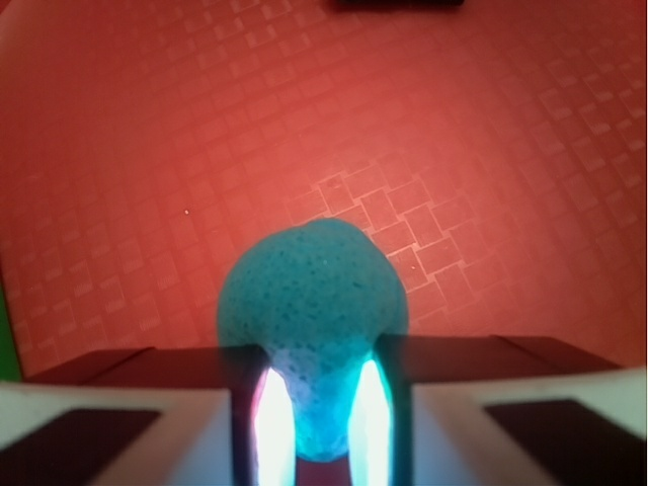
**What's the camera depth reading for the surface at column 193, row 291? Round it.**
9 cm.

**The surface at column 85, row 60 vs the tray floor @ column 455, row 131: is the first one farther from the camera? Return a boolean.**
True

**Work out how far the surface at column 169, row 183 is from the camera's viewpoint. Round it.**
9 cm.

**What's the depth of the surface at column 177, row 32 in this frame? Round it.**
11 cm.

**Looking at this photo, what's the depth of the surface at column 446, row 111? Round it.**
9 cm.

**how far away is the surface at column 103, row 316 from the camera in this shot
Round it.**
9 cm.

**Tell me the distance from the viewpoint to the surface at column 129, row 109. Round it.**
10 cm.

